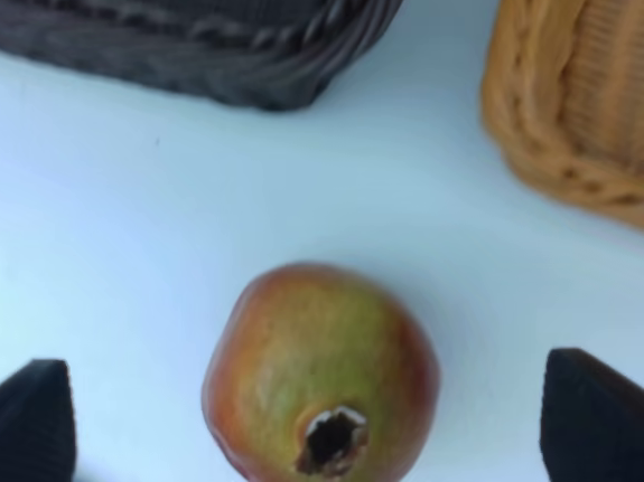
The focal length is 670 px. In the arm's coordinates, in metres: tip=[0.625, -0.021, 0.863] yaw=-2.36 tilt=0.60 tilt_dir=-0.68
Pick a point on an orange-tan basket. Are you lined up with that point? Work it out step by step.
Orange-tan basket: at (562, 85)
Going straight down, the gripper lands at: (319, 378)
Error right in the image ≈ 0.093 m
Error up in the image ≈ 0.108 m
Image right, in the arm's axes = (cos(yaw), sin(yaw)) = (cos(-2.36), sin(-2.36)) = (-0.710, -0.704)
Image up, in the arm's axes = (-sin(yaw), cos(yaw)) = (0.704, -0.710)
Move = error right * image right + error up * image up = 0.093 * (-0.710, -0.704) + 0.108 * (0.704, -0.710) = (0.010, -0.142) m
New position = tip + move = (0.625, -0.021) + (0.010, -0.142) = (0.635, -0.163) m
Length of the move = sqrt(0.010^2 + (-0.142)^2) = 0.142 m
Lined up (within 0.02 m)? 0.142 >= 0.02, so no
